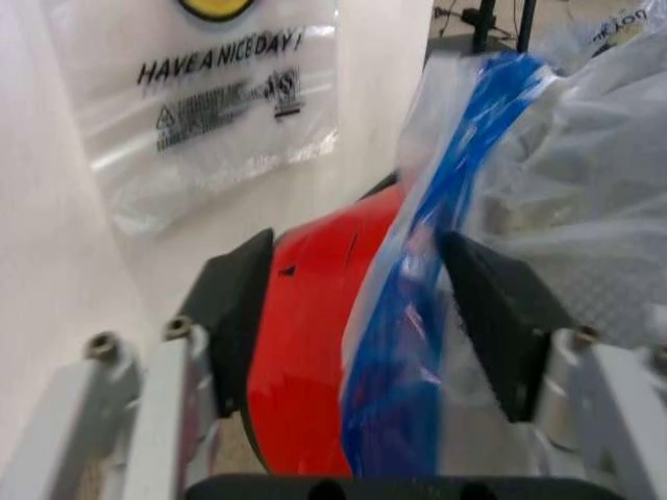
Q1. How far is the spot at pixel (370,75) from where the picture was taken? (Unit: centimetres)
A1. 62.2

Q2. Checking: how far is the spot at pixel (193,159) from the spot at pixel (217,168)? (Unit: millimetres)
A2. 32

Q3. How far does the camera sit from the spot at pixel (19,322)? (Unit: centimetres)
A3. 33.0

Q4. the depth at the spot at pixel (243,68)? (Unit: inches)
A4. 15.3

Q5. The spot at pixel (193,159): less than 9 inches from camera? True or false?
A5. False.

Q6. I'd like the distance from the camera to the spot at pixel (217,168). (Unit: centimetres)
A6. 40.2

